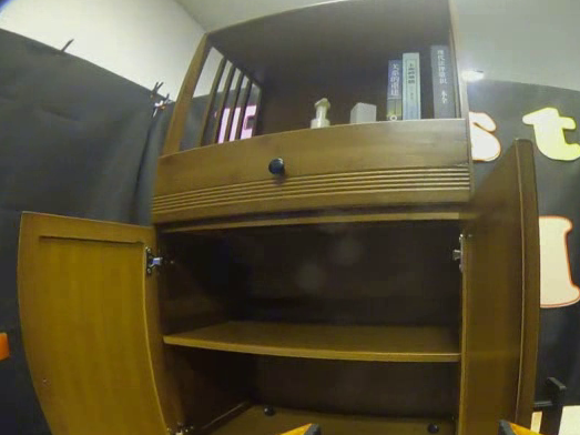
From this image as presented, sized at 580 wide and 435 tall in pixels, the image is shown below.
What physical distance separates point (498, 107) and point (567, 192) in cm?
43.5

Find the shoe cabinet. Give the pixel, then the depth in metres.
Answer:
[318,183], 0.511 metres

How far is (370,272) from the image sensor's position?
800mm

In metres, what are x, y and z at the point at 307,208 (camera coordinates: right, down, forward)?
(0.024, -0.015, 0.507)

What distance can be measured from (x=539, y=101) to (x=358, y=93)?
72.5 centimetres

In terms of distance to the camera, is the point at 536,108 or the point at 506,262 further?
the point at 536,108

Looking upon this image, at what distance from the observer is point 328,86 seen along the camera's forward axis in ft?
3.075

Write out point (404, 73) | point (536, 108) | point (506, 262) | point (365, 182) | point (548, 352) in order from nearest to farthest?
point (506, 262) < point (365, 182) < point (404, 73) < point (548, 352) < point (536, 108)

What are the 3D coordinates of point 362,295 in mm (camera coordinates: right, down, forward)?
(165, 206, 799)

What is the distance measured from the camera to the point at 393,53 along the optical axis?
768 mm

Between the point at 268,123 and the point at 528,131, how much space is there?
2.779 ft

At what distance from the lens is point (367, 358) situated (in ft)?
1.492

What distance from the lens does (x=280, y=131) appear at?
98.3 centimetres

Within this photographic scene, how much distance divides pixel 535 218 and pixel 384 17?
0.711 metres

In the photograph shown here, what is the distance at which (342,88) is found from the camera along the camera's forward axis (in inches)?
36.11

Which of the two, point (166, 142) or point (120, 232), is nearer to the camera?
point (120, 232)

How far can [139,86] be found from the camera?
4.432ft

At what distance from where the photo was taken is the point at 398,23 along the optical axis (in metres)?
0.662
